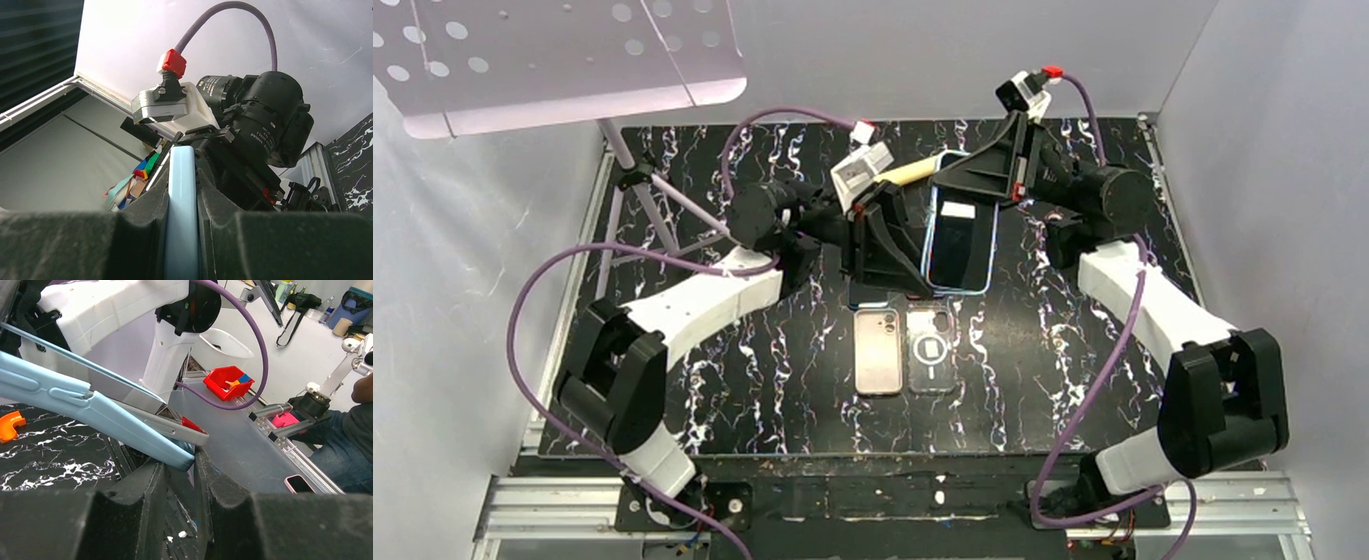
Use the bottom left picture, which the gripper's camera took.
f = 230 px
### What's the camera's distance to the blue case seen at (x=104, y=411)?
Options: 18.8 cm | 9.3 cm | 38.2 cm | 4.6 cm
9.3 cm

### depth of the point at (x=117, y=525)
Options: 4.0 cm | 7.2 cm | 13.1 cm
4.0 cm

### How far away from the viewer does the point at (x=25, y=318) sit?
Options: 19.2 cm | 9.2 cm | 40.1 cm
19.2 cm

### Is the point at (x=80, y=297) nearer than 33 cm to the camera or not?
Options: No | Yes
Yes

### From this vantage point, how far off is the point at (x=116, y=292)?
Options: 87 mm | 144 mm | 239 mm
239 mm

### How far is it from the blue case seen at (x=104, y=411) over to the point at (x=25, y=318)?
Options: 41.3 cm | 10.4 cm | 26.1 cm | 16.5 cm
16.5 cm

